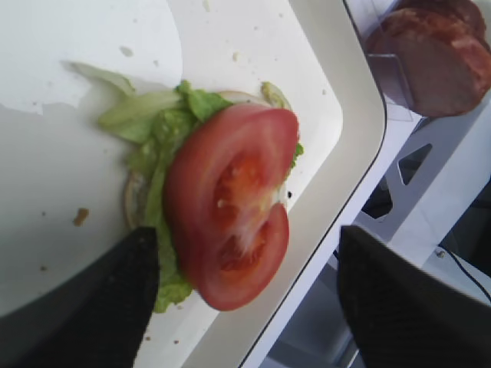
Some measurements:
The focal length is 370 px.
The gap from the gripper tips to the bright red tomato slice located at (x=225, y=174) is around 31 millimeters.
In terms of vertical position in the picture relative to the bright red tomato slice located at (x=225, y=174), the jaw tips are further down.
